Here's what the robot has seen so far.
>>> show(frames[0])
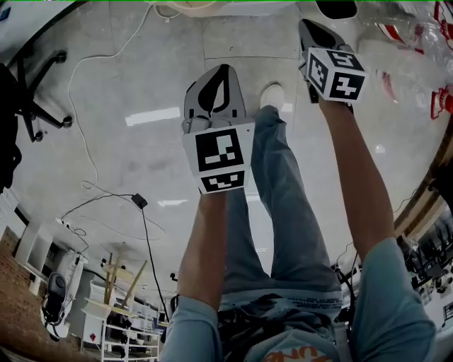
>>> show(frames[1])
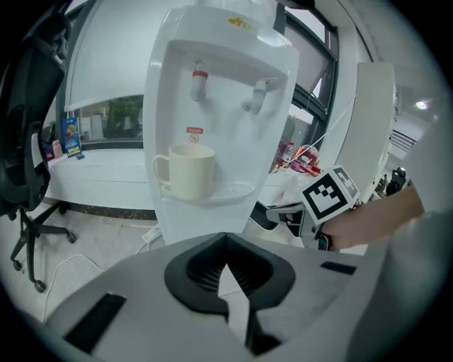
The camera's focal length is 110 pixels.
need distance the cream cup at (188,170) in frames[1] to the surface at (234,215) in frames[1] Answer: approximately 0.227 metres
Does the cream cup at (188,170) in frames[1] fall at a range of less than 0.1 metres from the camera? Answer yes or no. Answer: no
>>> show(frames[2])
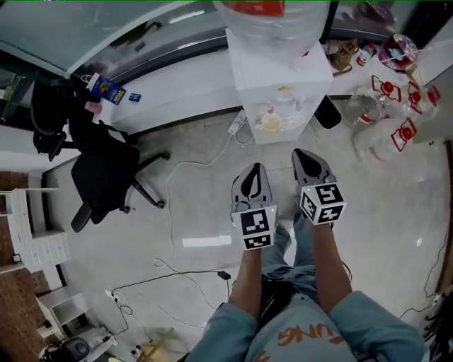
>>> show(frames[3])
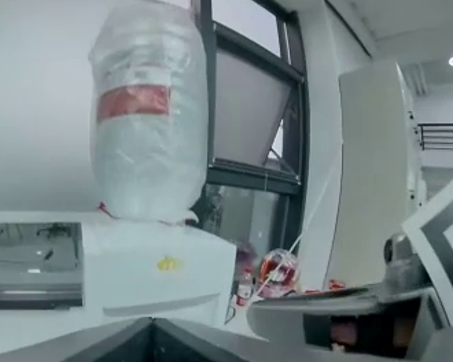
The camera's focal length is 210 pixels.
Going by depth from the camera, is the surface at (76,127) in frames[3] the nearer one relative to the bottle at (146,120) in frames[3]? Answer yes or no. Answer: no
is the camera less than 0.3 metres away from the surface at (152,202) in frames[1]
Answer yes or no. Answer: yes
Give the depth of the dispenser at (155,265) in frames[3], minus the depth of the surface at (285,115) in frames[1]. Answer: 0.093 metres
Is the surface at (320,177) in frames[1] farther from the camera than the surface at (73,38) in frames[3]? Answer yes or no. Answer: no
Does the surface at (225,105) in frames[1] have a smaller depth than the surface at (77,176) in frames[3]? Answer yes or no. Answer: yes
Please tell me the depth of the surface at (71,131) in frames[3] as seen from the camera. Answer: approximately 0.705 metres
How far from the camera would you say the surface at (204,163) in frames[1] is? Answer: approximately 0.166 metres
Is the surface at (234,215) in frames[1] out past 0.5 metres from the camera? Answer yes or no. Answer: no
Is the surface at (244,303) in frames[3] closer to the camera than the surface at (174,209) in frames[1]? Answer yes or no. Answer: no
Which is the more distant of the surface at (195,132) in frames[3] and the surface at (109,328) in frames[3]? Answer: the surface at (195,132) in frames[3]
